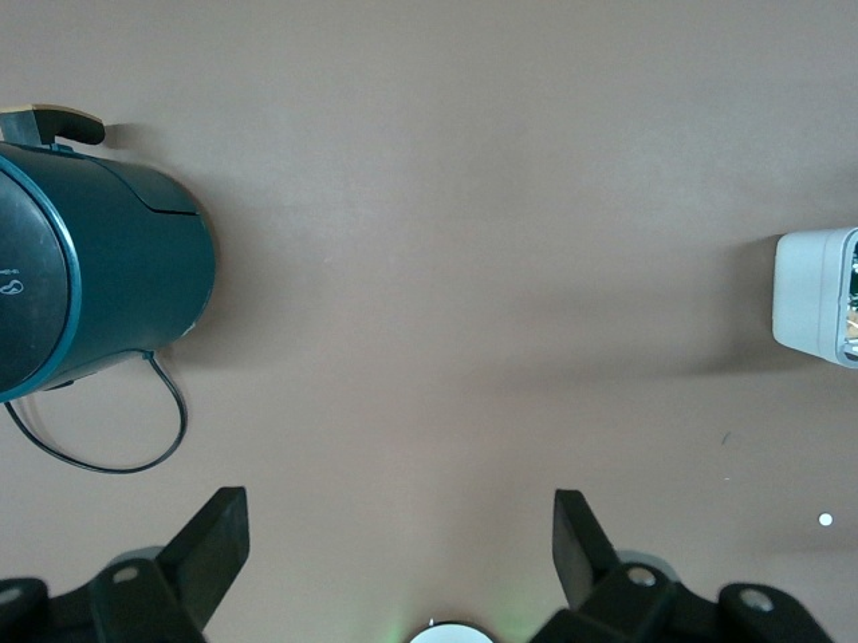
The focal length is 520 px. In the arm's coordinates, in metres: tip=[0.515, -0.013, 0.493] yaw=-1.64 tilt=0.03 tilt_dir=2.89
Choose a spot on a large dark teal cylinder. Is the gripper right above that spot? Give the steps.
Large dark teal cylinder: at (109, 253)
Where the gripper would land: (427, 329)
Offset right in the picture ≈ -0.262 m
Offset up in the picture ≈ 0.097 m
Picture right, in the arm's axes = (cos(yaw), sin(yaw)) = (cos(-1.64), sin(-1.64)) = (-0.069, -0.998)
Picture up, in the arm's axes = (-sin(yaw), cos(yaw)) = (0.998, -0.069)
Move = offset right × picture right + offset up × picture up = -0.262 × (-0.069, -0.998) + 0.097 × (0.998, -0.069) = (0.115, 0.255) m
Target = tip + move = (0.515, -0.013) + (0.115, 0.255) = (0.630, 0.242) m
Length of the move = √(0.115² + 0.255²) = 0.280 m
Lined up (within 0.02 m)? 0.280 ≥ 0.02, so no
